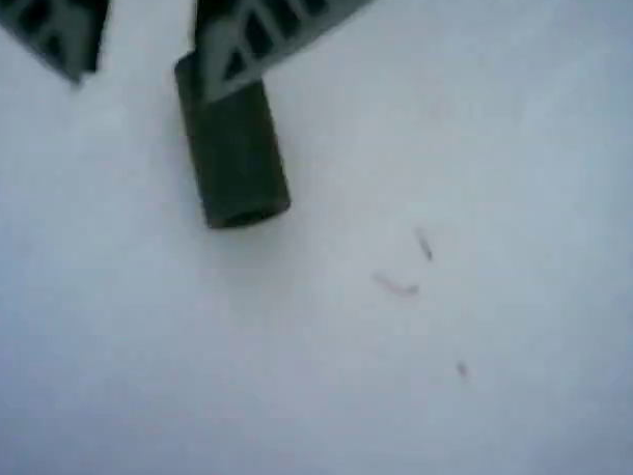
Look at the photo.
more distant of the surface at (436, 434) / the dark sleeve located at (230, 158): the surface at (436, 434)
